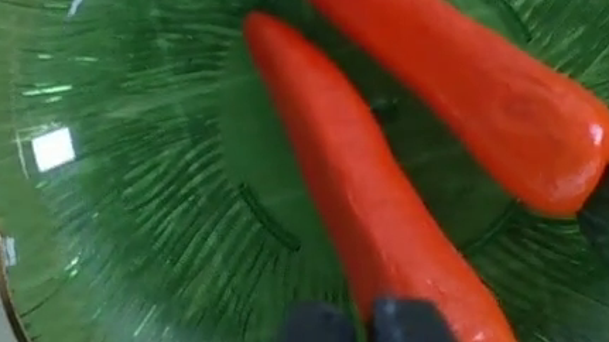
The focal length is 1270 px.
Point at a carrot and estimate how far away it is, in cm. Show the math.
Location: (403, 262)
Edge pixels: (334, 248), (417, 193)
Apparent span = √((417 - 334)² + (248 - 193)²) = 100 px
Physical span ≈ 2.9 cm
Distance from the camera = focal length · physical span / apparent span = 1270 · 2.9 / 100 = 36.8 cm
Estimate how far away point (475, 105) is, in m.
0.37
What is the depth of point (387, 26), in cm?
37.5
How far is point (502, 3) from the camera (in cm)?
40.0
